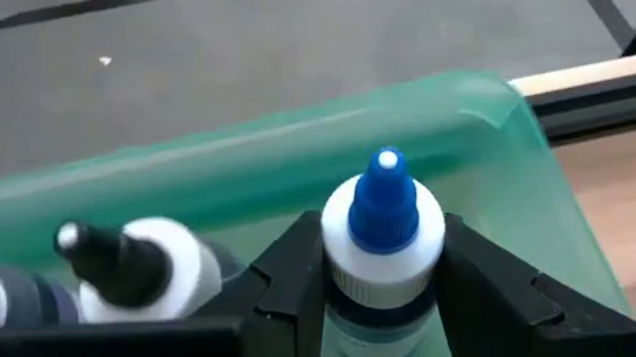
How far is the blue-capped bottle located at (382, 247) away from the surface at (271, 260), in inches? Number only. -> 0.9
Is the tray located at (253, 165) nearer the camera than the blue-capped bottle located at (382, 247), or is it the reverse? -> blue-capped bottle
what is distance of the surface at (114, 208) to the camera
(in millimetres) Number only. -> 185
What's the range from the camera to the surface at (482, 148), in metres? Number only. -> 0.190
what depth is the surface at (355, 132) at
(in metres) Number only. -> 0.172
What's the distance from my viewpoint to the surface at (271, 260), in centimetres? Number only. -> 8.0
